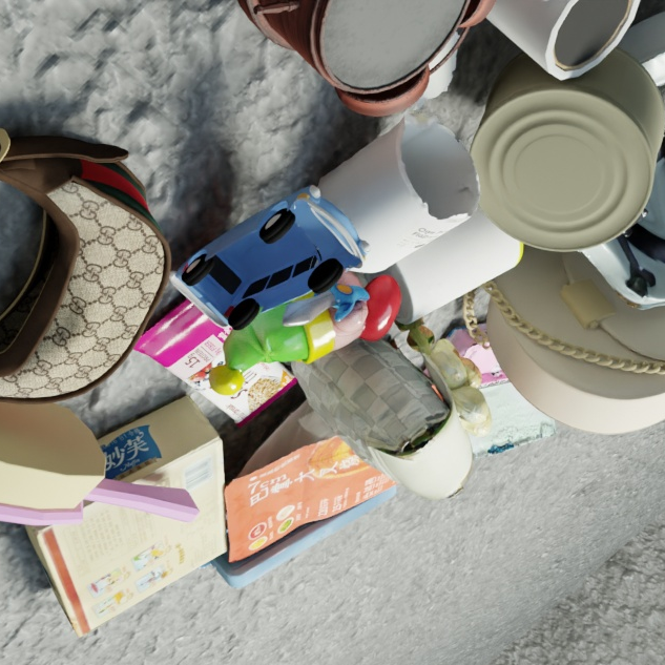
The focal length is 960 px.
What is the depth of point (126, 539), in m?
0.778
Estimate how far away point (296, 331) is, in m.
0.640
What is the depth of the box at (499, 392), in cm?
107.3
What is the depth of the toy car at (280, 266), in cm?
60.7
